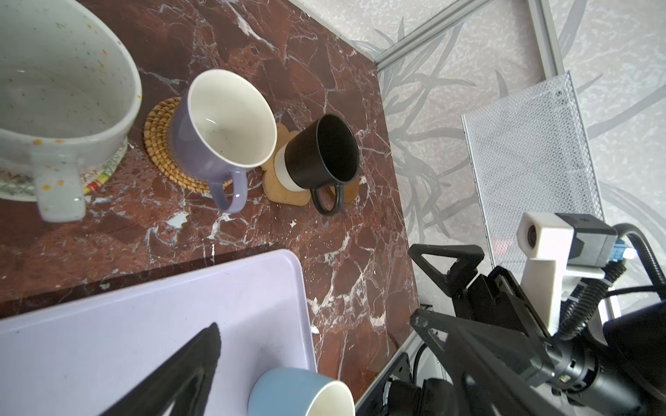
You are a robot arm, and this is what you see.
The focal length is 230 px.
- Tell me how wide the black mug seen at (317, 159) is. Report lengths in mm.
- Around 113 millimetres across.
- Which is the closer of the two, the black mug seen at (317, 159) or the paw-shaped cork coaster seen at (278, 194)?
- The black mug is nearer the lens.
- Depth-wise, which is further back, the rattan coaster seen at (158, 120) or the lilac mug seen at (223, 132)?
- My answer is the lilac mug.
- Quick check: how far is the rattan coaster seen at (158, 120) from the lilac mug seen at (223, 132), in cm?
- Best guess: 6.5 centimetres.
